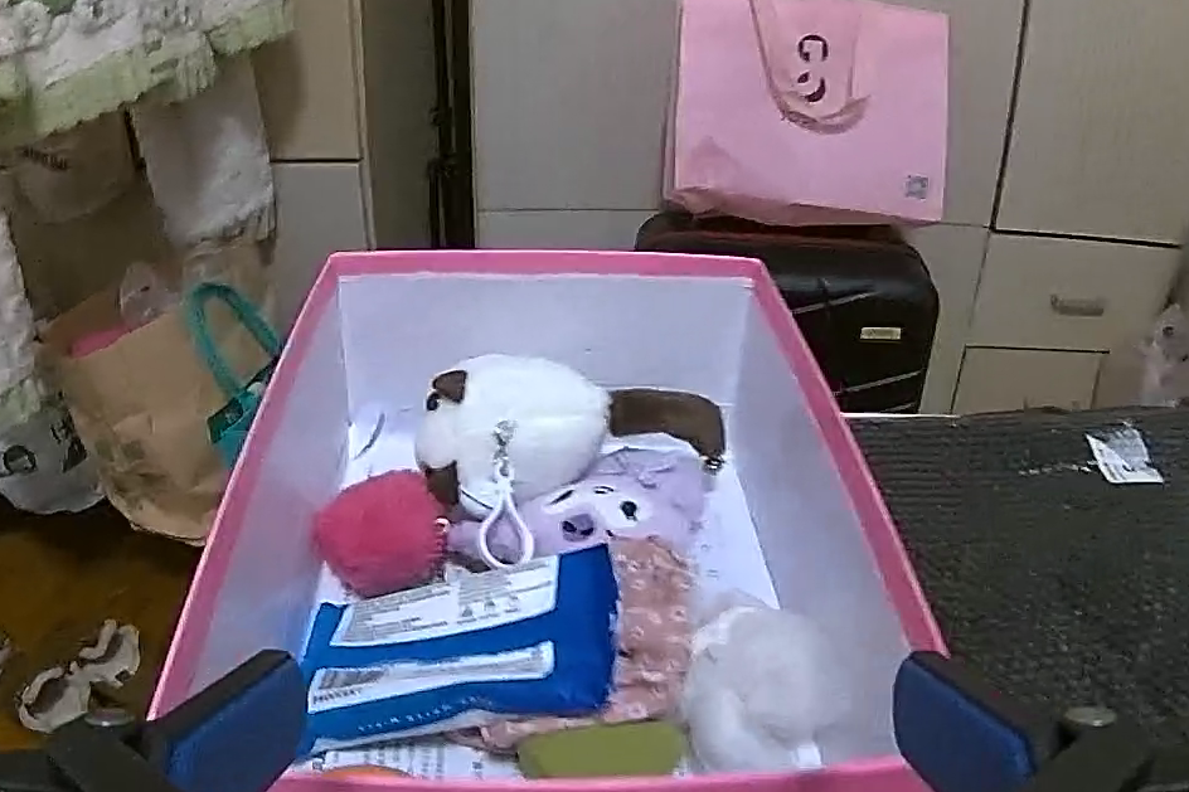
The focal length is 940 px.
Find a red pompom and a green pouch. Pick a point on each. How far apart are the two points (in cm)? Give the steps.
Red pompom: at (384, 528), depth ≈ 37.0 cm
Green pouch: at (605, 751), depth ≈ 28.2 cm
Difference in the image plane ≈ 10.7 cm
Depth difference = 37.0 − 28.2 = 8.8 cm
Distance = √(difference in the image plane² + depth difference²) = √(10.7² + 8.8²) = 13.9 cm
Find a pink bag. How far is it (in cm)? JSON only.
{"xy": [813, 106], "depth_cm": 98.2}
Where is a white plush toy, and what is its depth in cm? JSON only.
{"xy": [517, 421], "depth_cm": 38.8}
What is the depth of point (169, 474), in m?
1.10
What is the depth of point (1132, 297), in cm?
125.0
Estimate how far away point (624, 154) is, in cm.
113.1
